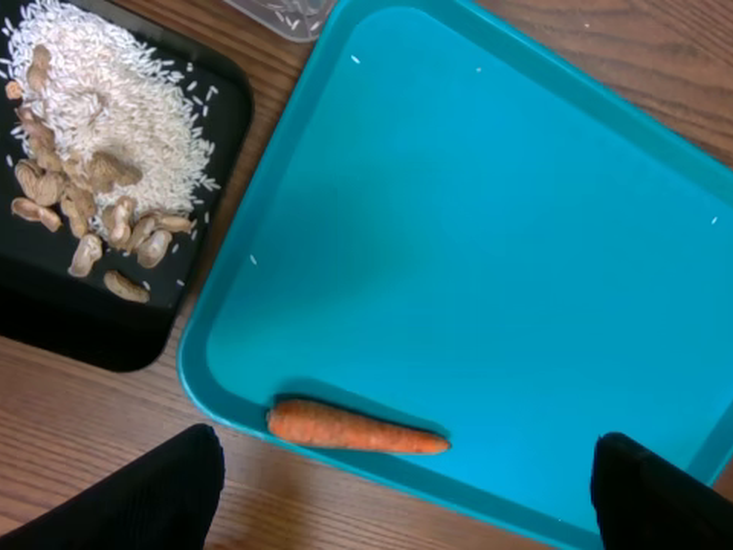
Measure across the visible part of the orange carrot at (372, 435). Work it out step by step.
Actual size ~ 12.5 cm
Edges: (269, 415), (443, 450)
Size in pixels = sqrt((443 - 269)**2 + (450 - 415)**2) = 177 px
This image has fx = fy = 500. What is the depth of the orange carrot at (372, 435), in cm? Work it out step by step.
Distance = focal length * actual size / size in pixels = 500 * 12.5 / 177 = 35.3 cm
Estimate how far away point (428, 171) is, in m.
0.317
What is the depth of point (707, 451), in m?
0.398
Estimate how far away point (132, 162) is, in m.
0.284
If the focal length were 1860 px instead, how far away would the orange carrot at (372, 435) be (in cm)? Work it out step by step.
Distance = focal length * actual size / size in pixels = 1860 * 12.5 / 177 = 131.4 cm
